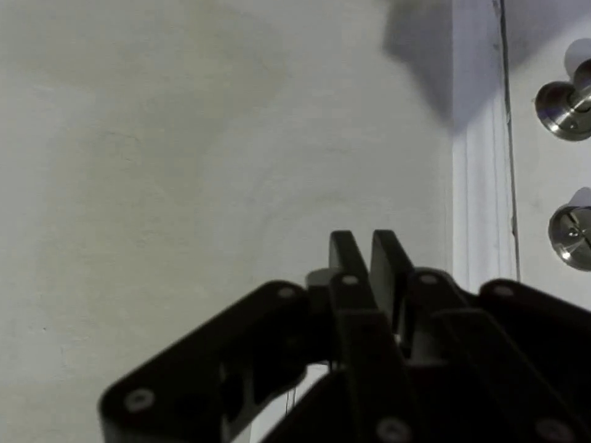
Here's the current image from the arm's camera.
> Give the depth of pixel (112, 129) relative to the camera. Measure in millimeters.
394 millimeters
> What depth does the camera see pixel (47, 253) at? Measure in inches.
13.7 inches
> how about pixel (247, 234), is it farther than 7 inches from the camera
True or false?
true
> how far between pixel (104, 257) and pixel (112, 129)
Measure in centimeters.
11.7 centimeters
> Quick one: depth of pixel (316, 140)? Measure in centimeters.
42.2 centimeters
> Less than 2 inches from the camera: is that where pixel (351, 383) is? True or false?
false
